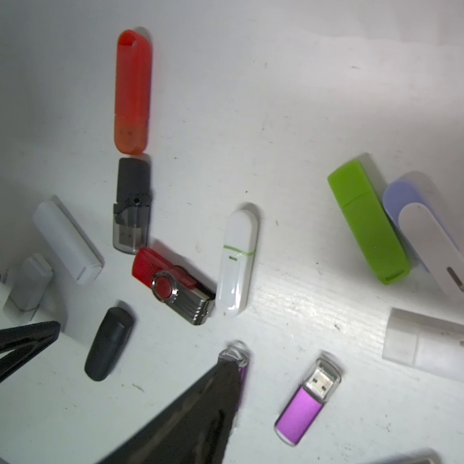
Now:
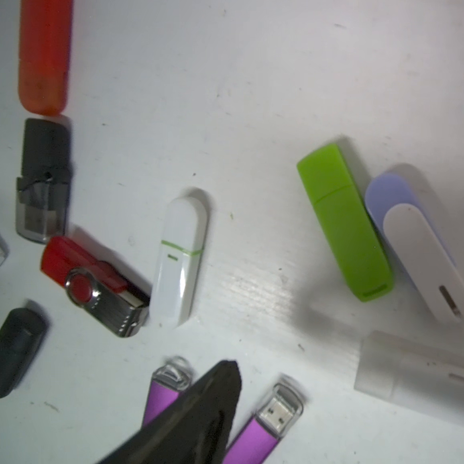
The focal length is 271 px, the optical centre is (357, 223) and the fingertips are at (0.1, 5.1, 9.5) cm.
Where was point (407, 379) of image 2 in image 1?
[426, 348]
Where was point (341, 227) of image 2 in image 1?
[364, 226]
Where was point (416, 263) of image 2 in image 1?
[427, 251]
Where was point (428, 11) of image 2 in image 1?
[425, 49]
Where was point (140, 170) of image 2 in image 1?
[204, 191]
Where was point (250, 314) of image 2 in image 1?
[294, 302]
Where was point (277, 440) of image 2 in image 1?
[322, 405]
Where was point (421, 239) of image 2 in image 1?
[430, 231]
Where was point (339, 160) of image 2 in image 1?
[360, 172]
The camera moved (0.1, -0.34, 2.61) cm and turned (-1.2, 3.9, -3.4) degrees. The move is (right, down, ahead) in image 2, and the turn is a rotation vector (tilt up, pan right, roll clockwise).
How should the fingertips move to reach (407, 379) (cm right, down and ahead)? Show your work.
In image 1: (426, 348)
Lens distortion: small
Corrected for the turn = (426, 348) rotated by (1.2, -3.9, 3.4) degrees = (399, 343)
Parallax in y = 343 − 379 = -36 px
Pixels from centre = 343 − 223 = 120 px
Depth = (focal length × move down − pixels from centre × move ahead) ÷ parallax = (271 × (-0.34) − 120 × 2.61) ÷ (-36) = (-92.14 − 313.2) ÷ (-36) = -405.34 ÷ (-36) = 11.3 cm
Right of the camera ≈ 2.1 cm
Down from the camera ≈ 6.1 cm
Offset = (right, down, depth) − fingertips = (2.1, 6.1, 11.3) − (0.1, 5.1, 9.5) = (2.0, 1.0, 1.8) cm
Would closing now pinch that exact spot? maybe
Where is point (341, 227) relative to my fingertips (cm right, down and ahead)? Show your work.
In image 1: (364, 226)
Lens distortion: small
Corrected for the turn = (364, 226) rotated by (1.2, -3.9, 3.4) degrees = (346, 220)
Parallax in y = 220 − 227 = -7 px, too small to triangulate
Estimated depth ≈ 10.2 cm
Right of the camera = (x − centre x) × depth ÷ focal length = (341 − 357) × 10.2 ÷ 271 = -0.6 cm
Down from the camera = (y − centre y) × depth ÷ focal length = (227 − 223) × 10.2 ÷ 271 = 0.2 cm
Offset = (right, down, depth) − fingertips = (-0.6, 0.2, 10.2) − (0.1, 5.1, 9.5) = (-0.7, -4.9, 0.7) cm
Would closing now pinch that exact spot? no
